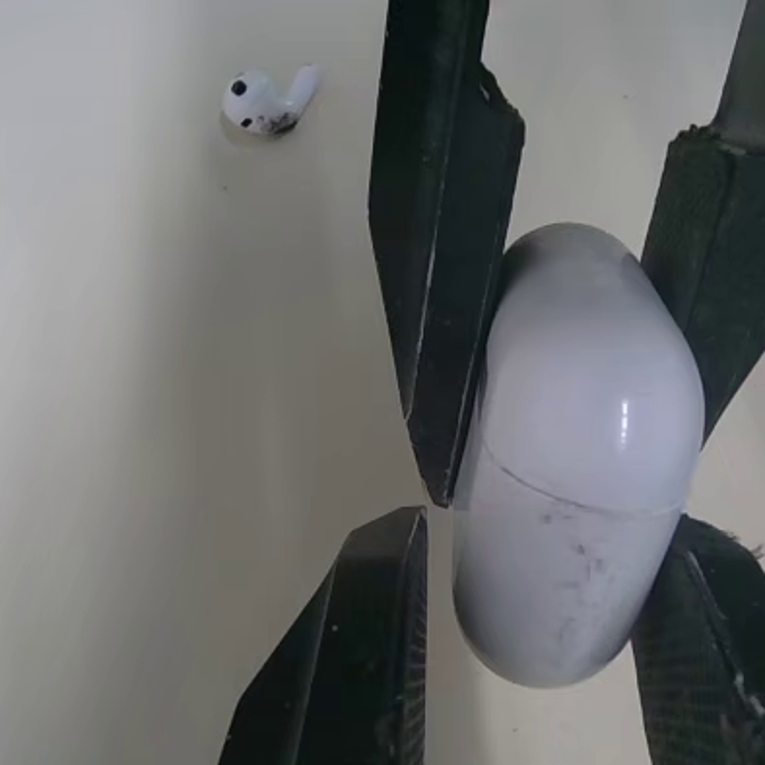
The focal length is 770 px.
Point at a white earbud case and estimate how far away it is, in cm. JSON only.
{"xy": [579, 447], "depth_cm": 6.5}
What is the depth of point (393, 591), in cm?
6.9
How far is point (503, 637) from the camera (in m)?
0.076
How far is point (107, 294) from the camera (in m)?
0.179
